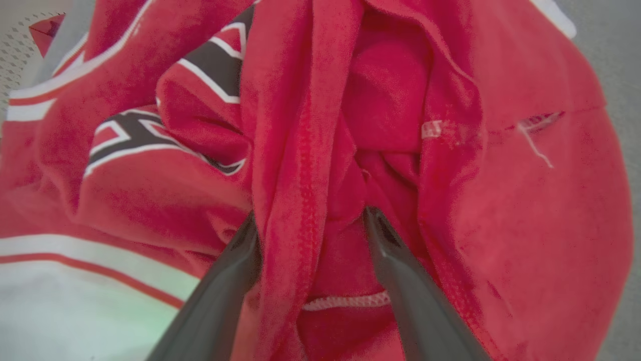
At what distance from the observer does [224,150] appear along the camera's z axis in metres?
0.096

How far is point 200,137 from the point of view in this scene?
9.6 centimetres

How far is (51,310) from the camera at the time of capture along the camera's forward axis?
0.108 metres

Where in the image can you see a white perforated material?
[15,50]

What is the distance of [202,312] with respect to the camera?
63mm

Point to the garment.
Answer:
[526,200]

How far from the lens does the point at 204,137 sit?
9.6 centimetres

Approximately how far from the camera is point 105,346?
107mm
